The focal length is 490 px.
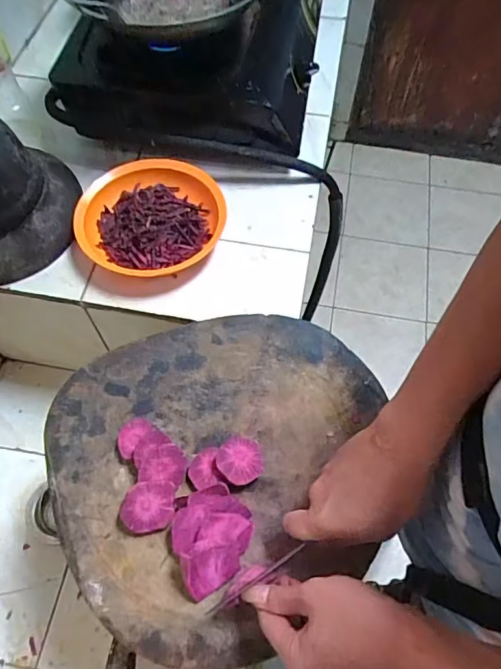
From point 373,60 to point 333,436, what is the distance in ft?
4.94

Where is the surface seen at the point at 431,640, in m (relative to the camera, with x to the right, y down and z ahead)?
(0.119, 0.201, 0.320)

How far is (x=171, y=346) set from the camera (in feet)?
1.88

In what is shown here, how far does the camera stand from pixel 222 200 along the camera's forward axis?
2.250ft

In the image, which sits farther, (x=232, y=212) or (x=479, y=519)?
(x=232, y=212)

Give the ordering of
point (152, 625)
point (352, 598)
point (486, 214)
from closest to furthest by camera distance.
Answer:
point (352, 598), point (152, 625), point (486, 214)

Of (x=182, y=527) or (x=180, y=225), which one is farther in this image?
(x=180, y=225)

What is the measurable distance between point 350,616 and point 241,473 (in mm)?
176

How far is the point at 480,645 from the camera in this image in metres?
0.32

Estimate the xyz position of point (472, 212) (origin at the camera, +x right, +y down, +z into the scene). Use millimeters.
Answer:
(790, -434, 1741)

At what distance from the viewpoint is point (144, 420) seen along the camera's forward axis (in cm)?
52.7

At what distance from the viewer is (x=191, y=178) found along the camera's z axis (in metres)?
0.71

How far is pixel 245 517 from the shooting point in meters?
0.48

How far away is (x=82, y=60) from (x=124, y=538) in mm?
632

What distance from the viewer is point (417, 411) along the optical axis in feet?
1.25

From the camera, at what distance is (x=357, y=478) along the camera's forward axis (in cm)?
39.6

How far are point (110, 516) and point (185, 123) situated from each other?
574 mm

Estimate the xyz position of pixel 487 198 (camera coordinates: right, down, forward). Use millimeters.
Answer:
(854, -490, 1759)

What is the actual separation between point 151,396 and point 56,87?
19.07 inches

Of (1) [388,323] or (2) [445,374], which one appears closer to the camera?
(2) [445,374]

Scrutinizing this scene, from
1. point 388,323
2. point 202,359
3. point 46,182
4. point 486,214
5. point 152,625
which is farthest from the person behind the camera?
point 486,214

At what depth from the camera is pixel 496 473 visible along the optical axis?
1.093 ft

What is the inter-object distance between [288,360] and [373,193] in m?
1.39
